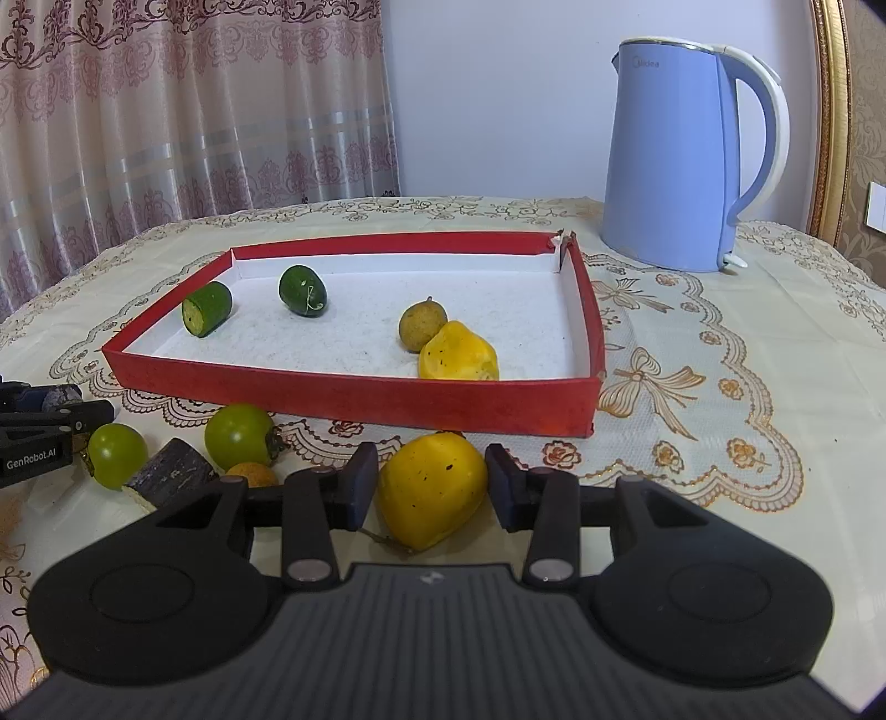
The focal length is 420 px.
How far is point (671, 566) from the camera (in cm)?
5.1
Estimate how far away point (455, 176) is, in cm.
121.6
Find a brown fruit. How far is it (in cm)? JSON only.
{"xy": [422, 321], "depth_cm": 23.7}
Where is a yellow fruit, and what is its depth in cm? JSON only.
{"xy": [432, 486], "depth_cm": 12.7}
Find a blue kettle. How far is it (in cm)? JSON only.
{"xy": [675, 203], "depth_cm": 32.1}
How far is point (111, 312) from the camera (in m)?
0.37
